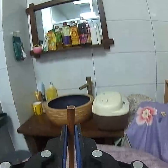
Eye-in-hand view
the depth at the pink cloth at (145, 157) (mm)? Return JSON.

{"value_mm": 492}

does the surface at (99, 41) sit further than 500 mm away from the lens
Return JSON.

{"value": true}

I want the one farther from the camera, the surface at (55, 60) or the surface at (100, 127). Return JSON.

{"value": "surface at (55, 60)"}

